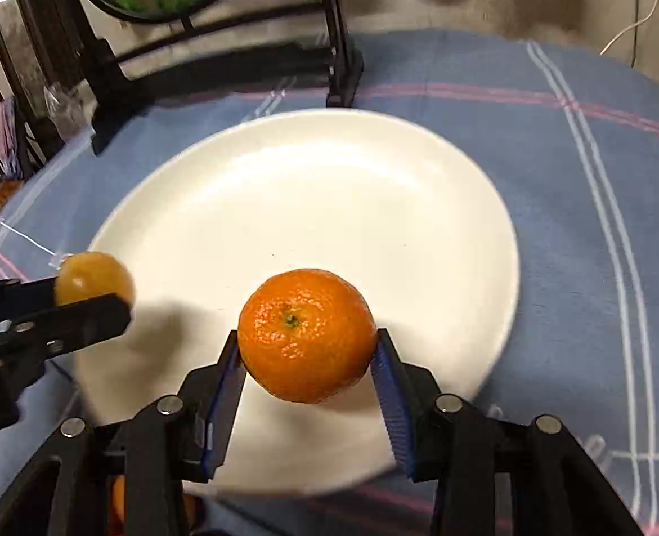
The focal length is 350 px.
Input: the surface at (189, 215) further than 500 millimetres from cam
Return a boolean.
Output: false
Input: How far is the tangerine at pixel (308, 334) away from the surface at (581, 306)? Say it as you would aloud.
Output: one hundred forty-three millimetres
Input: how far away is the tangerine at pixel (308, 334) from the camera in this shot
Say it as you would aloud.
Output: ninety-six millimetres
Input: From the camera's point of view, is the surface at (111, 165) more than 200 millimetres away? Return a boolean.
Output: true
